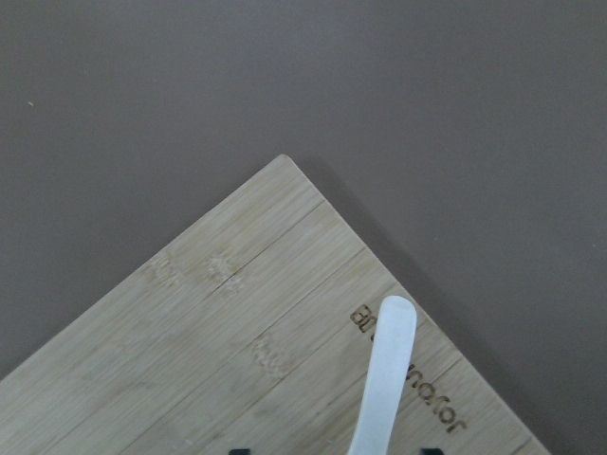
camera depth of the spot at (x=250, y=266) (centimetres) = 21.7
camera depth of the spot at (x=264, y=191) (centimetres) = 22.4
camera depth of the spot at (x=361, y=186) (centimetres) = 23.8
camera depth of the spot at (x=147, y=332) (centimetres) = 21.4
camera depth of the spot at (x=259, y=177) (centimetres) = 22.5
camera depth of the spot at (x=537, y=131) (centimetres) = 23.9
